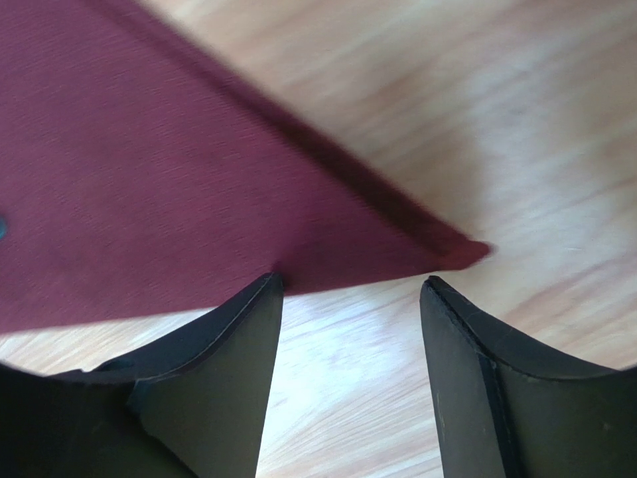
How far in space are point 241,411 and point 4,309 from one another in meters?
0.17

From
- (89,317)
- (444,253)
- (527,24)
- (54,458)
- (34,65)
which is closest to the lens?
(54,458)

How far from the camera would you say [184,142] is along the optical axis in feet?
0.55

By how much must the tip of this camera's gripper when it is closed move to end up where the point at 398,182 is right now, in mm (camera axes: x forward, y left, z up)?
(2, -18, 37)

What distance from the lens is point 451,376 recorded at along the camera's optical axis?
0.10 metres

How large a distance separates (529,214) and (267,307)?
94mm

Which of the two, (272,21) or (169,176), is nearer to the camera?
(272,21)

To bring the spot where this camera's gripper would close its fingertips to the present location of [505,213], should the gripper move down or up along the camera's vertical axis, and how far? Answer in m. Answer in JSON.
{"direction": "up", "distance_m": 0.026}

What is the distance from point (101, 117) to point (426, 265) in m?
0.14

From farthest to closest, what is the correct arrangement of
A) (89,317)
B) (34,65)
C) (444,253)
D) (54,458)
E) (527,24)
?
(89,317)
(34,65)
(444,253)
(527,24)
(54,458)

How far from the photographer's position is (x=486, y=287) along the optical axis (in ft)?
0.50

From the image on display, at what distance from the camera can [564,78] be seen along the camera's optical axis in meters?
0.13

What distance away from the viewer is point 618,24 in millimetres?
122

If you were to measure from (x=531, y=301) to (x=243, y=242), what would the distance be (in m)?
0.11

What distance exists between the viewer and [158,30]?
158mm

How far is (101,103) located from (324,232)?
3.96 inches

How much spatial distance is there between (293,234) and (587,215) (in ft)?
0.34

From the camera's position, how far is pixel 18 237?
19.9cm

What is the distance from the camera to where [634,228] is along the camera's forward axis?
13.5cm

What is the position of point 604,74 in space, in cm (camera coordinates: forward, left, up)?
(12.6, -9.0, 5.1)

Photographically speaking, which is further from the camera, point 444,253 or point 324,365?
point 324,365

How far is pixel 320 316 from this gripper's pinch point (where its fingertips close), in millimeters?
30

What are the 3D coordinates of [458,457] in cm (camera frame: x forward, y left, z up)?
(9.5, -3.2, -5.0)

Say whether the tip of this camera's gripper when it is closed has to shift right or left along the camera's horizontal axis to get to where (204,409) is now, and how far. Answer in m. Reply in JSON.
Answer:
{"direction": "left", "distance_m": 0.031}

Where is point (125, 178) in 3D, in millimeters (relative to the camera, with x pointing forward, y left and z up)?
(178, 77, 24)

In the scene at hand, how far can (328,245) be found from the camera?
0.16 meters

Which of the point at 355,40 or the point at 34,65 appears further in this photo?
the point at 34,65
